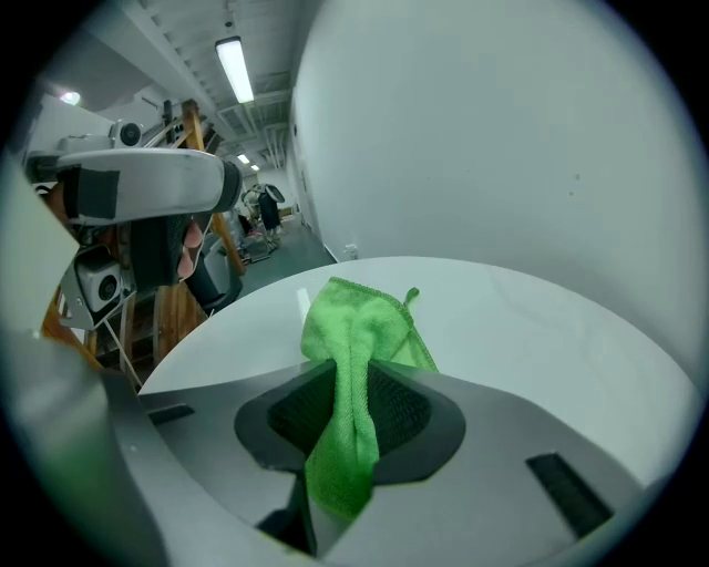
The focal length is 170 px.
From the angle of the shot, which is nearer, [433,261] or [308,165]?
[433,261]

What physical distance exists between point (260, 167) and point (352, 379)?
17.134 ft

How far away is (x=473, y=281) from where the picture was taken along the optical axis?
18.6cm

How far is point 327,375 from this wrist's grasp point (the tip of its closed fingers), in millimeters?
15

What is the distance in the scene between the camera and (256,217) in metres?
2.71

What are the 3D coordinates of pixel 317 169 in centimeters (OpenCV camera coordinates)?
(-35.4, -109.7, 144.5)

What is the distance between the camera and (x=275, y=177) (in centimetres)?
387.7

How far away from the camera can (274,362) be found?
139 mm

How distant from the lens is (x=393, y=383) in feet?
0.26

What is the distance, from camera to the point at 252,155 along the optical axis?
330.3 cm

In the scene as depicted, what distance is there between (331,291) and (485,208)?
34.5 cm

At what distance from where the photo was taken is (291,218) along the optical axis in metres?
4.29

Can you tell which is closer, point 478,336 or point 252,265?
point 478,336

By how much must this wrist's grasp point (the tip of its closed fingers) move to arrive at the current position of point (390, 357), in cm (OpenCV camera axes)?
(3.5, 0.4, 1.2)

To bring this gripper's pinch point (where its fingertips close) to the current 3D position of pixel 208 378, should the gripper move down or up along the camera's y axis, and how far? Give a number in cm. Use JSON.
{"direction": "down", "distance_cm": 4.6}

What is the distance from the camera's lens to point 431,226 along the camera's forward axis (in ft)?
1.41

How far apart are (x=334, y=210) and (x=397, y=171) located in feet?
3.07

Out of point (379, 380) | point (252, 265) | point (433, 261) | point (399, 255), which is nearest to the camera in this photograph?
point (379, 380)

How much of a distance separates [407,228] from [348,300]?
19.04 inches

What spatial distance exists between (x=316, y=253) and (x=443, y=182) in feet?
7.05

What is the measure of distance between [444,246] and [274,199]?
3.06 m

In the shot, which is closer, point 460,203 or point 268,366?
point 268,366

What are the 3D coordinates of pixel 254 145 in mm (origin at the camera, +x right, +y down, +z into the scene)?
(-2419, -3328, 3052)

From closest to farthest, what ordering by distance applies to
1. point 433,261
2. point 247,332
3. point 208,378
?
1. point 208,378
2. point 247,332
3. point 433,261

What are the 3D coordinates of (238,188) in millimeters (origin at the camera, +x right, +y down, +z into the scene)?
(-54, -44, 64)

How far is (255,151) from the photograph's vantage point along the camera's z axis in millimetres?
3276

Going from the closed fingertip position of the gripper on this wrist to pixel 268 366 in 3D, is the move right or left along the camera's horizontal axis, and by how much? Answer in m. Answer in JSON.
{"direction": "left", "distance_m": 0.072}
